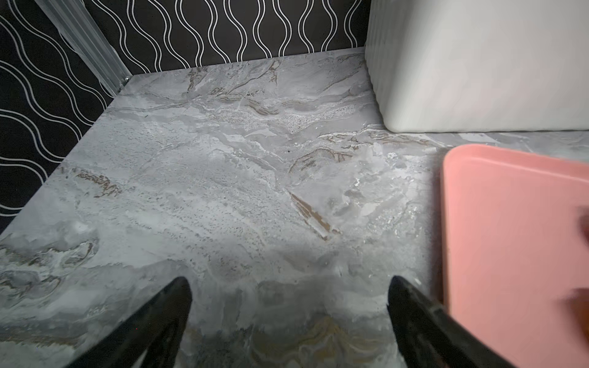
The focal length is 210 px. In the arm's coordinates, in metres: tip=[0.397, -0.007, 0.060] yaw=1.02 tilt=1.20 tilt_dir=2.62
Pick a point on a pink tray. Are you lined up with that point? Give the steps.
Pink tray: pixel (516, 197)
Where the gripper would land if lowered vertically: (296, 312)
Offset right in the image ~ 0.176 m
Offset up in the image ~ 0.069 m
Image right, in the arm's axes = (cos(yaw), sin(yaw)) = (cos(1.02), sin(1.02)) = (0.523, 0.852)
Image up, in the arm's axes = (-sin(yaw), cos(yaw)) = (-0.852, 0.523)
Move = offset right * image right + offset up * image up = 0.176 * (0.523, 0.852) + 0.069 * (-0.852, 0.523) = (0.033, 0.186) m
Target = tip + move = (0.397, -0.007) + (0.033, 0.186) = (0.430, 0.179) m
Length of the move = sqrt(0.033**2 + 0.186**2) = 0.189 m
Lined up (within 0.02 m)? 0.189 >= 0.02, so no
